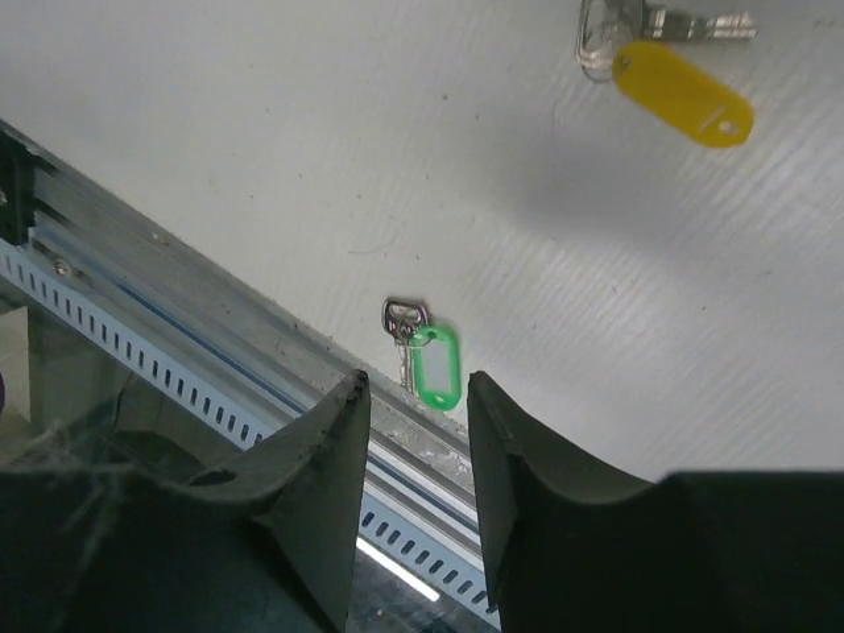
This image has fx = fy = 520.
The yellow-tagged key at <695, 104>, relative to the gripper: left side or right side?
right

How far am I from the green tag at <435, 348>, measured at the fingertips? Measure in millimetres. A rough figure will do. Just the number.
99

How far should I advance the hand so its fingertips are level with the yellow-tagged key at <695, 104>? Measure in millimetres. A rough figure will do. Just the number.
74

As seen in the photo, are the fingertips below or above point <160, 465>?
above

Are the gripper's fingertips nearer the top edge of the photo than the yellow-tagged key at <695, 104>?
no

